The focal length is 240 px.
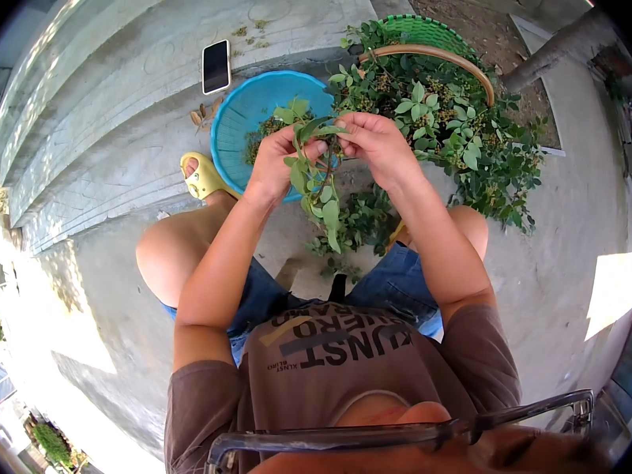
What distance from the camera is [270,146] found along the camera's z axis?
11.14 inches

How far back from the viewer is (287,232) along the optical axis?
843mm

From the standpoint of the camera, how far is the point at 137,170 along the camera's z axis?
72.0 cm

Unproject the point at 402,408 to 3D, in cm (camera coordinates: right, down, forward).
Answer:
(9.0, 17.3, 19.1)

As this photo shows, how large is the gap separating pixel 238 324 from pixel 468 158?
1.873 feet

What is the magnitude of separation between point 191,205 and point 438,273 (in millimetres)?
897

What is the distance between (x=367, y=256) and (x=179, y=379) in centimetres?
74.2

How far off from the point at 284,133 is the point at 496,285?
42.06 inches

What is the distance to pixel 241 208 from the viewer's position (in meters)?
0.29

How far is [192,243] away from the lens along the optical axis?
1.178 ft

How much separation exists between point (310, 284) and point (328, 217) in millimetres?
664

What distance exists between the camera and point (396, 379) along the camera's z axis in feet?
0.74

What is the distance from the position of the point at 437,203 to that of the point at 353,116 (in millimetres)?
152

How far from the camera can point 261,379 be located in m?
0.22

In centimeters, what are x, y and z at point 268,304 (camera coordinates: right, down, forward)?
(-9.4, 13.5, 46.6)

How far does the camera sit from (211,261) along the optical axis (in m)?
0.29

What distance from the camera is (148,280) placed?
12.31 inches

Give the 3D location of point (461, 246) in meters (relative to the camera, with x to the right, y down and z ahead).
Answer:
(0.201, 0.011, 0.294)
